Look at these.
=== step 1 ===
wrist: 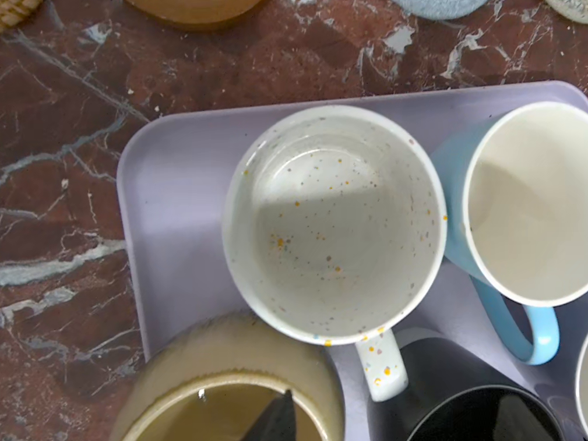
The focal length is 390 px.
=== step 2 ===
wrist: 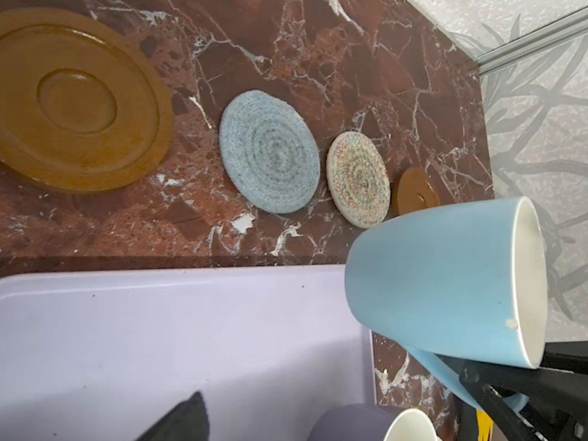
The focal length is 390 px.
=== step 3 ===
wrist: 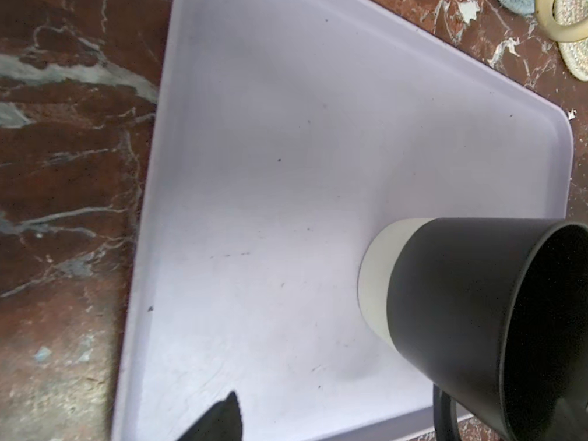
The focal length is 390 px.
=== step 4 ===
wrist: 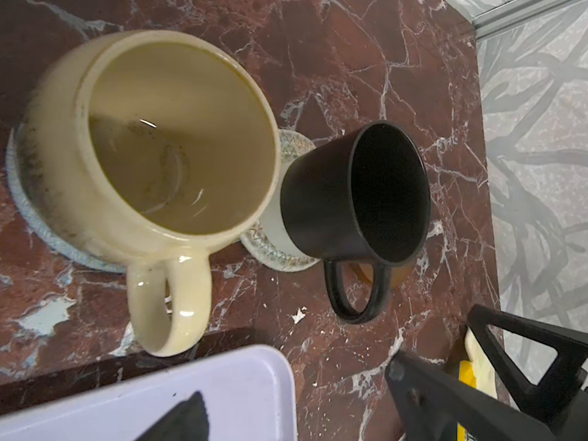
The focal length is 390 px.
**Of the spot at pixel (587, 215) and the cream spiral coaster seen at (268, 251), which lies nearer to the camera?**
cream spiral coaster seen at (268, 251)

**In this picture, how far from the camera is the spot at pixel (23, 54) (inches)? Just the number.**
9.4

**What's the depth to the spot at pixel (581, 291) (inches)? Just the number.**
21.3

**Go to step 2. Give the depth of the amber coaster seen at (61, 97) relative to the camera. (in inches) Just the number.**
11.1

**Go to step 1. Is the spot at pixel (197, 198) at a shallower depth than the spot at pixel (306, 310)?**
no

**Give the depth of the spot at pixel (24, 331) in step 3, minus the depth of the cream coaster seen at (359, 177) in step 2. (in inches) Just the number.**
-11.2

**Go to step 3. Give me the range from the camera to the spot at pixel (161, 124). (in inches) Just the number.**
6.3

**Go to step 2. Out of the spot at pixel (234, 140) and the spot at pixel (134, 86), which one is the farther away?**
spot at pixel (234, 140)

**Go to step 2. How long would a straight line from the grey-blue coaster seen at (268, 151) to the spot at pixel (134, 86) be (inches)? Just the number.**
4.4

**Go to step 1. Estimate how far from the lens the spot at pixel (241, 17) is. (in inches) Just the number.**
9.4

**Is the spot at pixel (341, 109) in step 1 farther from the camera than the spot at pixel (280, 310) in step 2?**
no

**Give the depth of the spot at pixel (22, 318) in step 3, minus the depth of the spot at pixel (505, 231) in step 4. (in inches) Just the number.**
-18.7

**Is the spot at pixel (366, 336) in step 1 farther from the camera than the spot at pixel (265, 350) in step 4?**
no

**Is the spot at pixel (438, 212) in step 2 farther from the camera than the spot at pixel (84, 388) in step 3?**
yes

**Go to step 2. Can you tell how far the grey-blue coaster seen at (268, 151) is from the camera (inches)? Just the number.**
14.7

